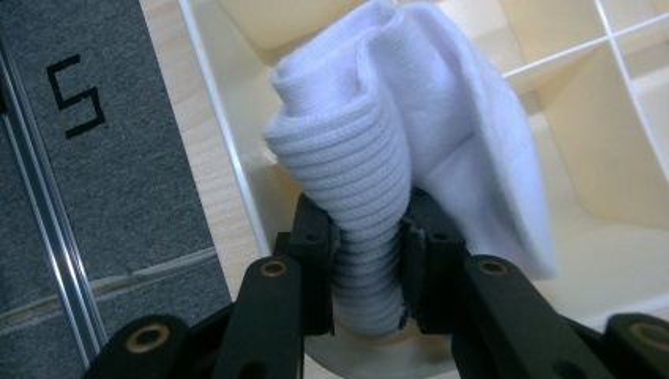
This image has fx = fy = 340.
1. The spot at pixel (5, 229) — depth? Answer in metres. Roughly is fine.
0.89 metres
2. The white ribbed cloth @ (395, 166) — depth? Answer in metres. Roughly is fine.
0.08 metres
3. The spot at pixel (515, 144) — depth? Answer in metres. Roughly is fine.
0.08 metres
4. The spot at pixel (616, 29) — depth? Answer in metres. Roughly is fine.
0.15 metres
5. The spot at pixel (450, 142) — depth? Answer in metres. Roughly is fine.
0.09 metres
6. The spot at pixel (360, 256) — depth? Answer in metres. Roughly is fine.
0.09 metres
